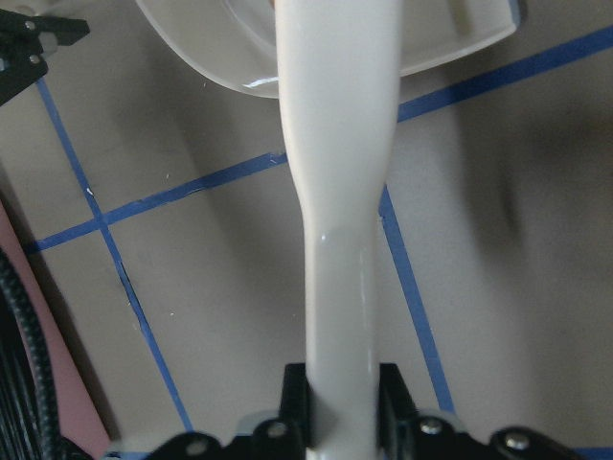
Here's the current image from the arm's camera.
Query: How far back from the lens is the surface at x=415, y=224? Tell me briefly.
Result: Its depth is about 27.5 centimeters.
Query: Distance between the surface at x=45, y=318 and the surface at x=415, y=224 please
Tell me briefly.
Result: ~36.4 centimeters
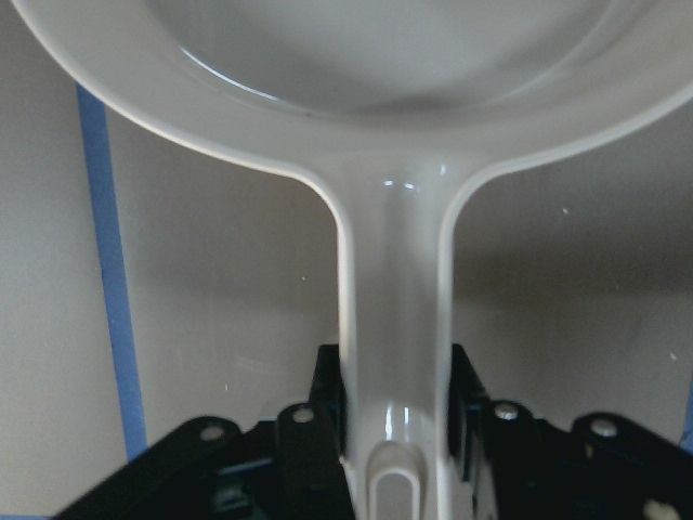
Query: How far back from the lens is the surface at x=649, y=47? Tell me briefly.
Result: Its depth is about 15.2 centimeters.
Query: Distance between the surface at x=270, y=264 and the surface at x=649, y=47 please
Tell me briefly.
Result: ~14.6 centimeters
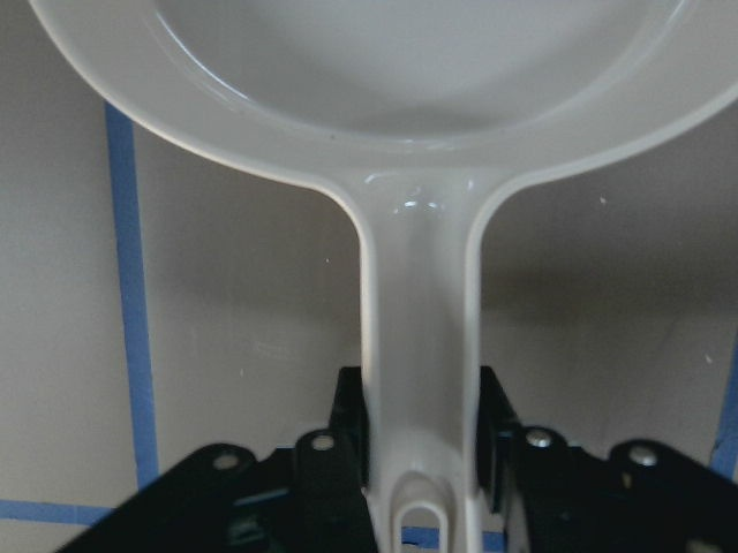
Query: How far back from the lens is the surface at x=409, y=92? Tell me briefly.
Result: Its depth is about 17.8 centimeters.
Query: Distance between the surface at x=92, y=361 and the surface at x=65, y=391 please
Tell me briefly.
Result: ~1.8 centimeters
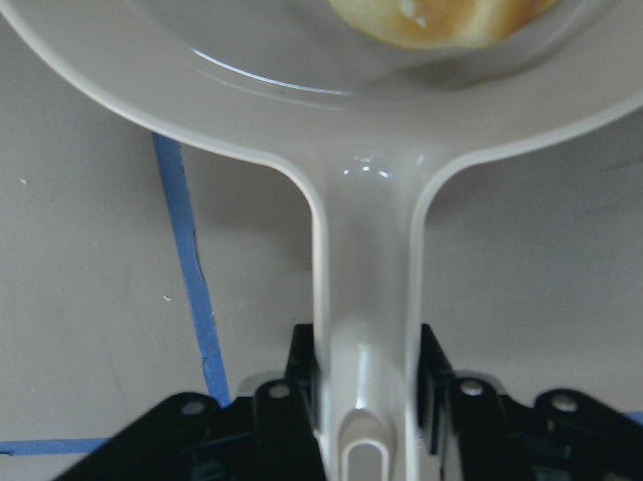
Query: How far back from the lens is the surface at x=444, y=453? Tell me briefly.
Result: Its depth is about 10.6 centimeters.
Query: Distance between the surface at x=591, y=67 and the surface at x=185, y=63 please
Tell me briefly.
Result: ~13.5 centimeters
